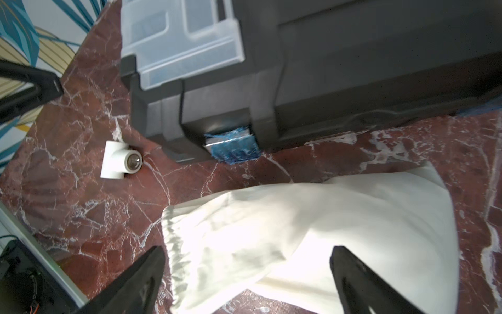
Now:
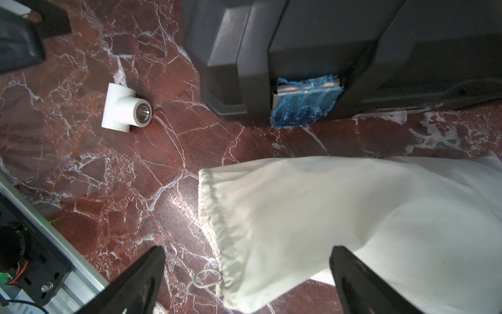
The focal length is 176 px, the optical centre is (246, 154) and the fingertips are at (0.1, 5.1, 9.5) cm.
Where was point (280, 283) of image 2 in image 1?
[213, 299]
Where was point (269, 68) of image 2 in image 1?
[185, 133]
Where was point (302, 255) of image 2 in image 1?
[234, 272]
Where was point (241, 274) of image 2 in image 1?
[185, 292]
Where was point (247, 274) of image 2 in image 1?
[188, 291]
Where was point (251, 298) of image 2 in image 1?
[191, 311]
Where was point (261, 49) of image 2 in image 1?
[175, 123]
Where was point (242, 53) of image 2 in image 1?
[164, 127]
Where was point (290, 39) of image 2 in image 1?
[193, 115]
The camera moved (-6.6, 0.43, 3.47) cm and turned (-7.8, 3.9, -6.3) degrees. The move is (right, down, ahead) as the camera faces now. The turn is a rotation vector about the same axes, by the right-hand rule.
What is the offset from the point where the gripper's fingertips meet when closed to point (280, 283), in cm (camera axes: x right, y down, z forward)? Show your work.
Match in image 1: (213, 299)
Lens distortion: small
Corrected for the turn = (213, 299) rotated by (7.8, -3.9, 6.3) degrees = (191, 260)
Disparity in x = 191 - 280 = -89 px
Pixels from centre = 191 - 246 = -55 px
Depth = (focal length * move right - pixels from centre * move ahead) / disparity = (176 * (-6.6) - (-55) * 3.47) / (-89) = (-1161.6 - (-190.85)) / (-89) = -970.75 / (-89) = 10.9 cm
Right of the camera ≈ 2.1 cm
Down from the camera ≈ 7.4 cm
From the fingertips = (right, down, depth) - fingertips = (2.1, 7.4, 10.9) - (0.1, 5.1, 9.5) = (2.0, 2.3, 1.4) cm
Is that point where the fingertips would close? no
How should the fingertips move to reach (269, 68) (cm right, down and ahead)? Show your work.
Match in image 1: (185, 133)
Lens distortion: small
Corrected for the turn = (185, 133) rotated by (7.8, -3.9, 6.3) degrees = (173, 100)
Disparity in x = 173 - 269 = -96 px
Pixels from centre = 173 - 246 = -73 px
Depth = (focal length * move right - pixels from centre * move ahead) / disparity = (176 * (-6.6) - (-73) * 3.47) / (-96) = (-1161.6 - (-253.31)) / (-96) = -908.29 / (-96) = 9.5 cm
Right of the camera ≈ 1.2 cm
Down from the camera ≈ -4.3 cm
From the fingertips = (right, down, depth) - fingertips = (1.2, -4.3, 9.5) - (0.1, 5.1, 9.5) = (1.1, -9.4, 0.0) cm
Is that point where the fingertips would close? no
